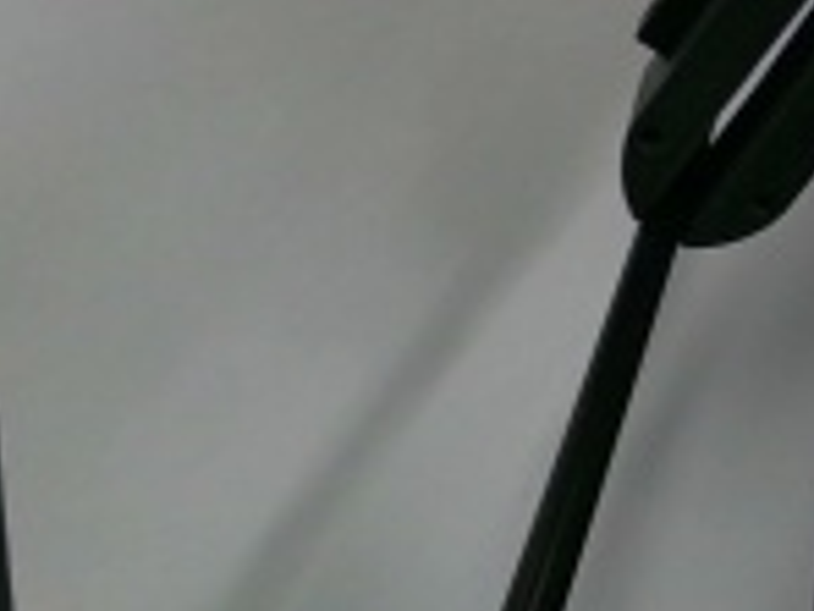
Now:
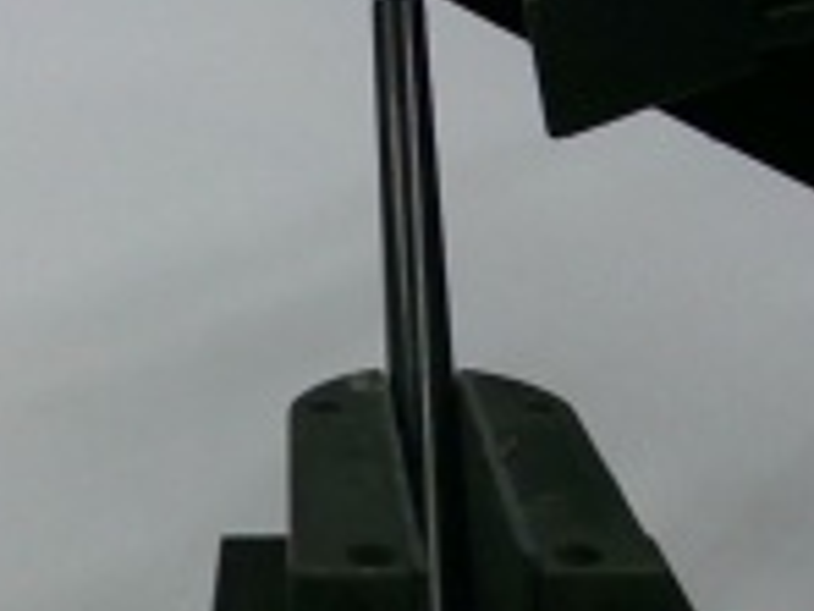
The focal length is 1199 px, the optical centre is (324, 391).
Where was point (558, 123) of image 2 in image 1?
moved
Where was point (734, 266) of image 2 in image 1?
out of view
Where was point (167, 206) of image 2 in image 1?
out of view
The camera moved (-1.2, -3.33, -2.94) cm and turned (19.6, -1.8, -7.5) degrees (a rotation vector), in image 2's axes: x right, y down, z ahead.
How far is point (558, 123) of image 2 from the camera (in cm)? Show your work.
Same point in image 1: it moved, so can't triangulate
Estimated depth: about 19.6 cm
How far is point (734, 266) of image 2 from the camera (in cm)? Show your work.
Same point in image 1: out of view, so can't triangulate
Estimated depth: about 43.8 cm
